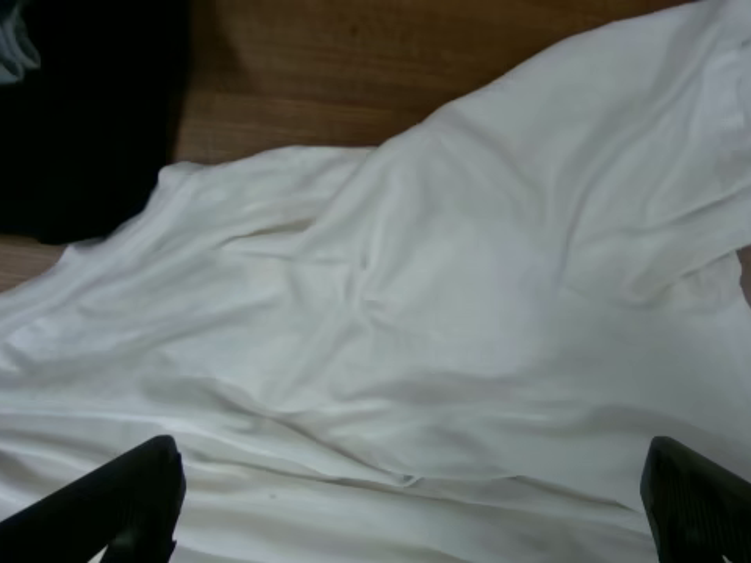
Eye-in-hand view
the black garment at (43, 150) alignment move from the gripper axis:
5.8 in to the left / 1.2 in up
the black garment at (43, 150) forward offset from the gripper tips along the approach axis:
5.2 in
